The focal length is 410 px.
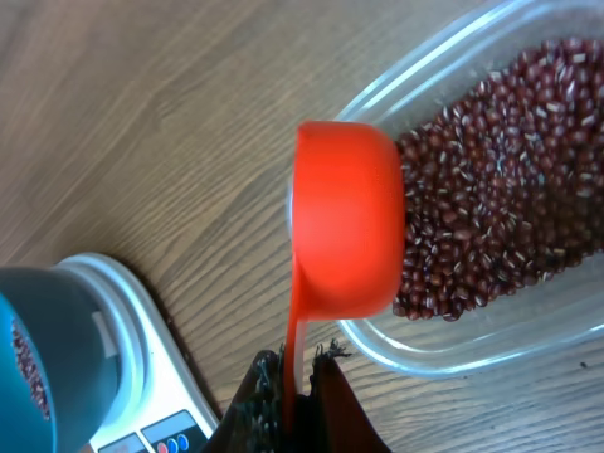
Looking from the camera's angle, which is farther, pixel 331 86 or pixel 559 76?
pixel 331 86

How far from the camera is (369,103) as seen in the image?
0.16m

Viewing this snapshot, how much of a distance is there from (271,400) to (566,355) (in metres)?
0.20

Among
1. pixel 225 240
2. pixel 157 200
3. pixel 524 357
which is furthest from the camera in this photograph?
pixel 157 200

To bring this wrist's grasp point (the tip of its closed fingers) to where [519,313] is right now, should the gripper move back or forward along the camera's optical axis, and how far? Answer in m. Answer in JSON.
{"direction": "forward", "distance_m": 0.072}

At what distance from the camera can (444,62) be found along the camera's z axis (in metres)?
0.15

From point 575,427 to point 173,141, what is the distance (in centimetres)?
31.1

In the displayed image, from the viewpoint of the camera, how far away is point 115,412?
0.33 m

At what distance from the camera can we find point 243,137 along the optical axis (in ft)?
0.92

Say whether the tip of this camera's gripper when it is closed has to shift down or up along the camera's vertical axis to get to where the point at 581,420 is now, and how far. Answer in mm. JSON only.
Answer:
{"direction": "down", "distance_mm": 67}

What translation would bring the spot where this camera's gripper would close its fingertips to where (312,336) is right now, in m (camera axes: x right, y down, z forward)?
(0.006, 0.040, 0.183)

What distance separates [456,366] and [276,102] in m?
0.19

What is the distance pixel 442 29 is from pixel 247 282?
202 mm

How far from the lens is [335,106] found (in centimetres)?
24.5

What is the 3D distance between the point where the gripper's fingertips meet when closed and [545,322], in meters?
0.10

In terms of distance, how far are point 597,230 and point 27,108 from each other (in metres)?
0.46

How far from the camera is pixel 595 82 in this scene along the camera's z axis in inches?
6.22

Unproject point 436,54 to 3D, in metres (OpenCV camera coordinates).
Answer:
(0.050, -0.064, 0.150)

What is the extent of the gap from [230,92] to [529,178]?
19.2 centimetres

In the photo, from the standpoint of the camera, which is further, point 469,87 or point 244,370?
point 244,370

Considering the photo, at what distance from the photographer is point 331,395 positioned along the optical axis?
2.76 inches

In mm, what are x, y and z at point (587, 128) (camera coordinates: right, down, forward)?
(117, -40, 164)

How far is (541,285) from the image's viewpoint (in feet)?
0.57

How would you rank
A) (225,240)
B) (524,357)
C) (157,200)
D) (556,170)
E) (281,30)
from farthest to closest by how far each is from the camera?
1. (157,200)
2. (225,240)
3. (281,30)
4. (556,170)
5. (524,357)

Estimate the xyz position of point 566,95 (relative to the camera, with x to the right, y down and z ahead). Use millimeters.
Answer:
(109, -54, 164)

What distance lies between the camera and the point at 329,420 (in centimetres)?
6.2
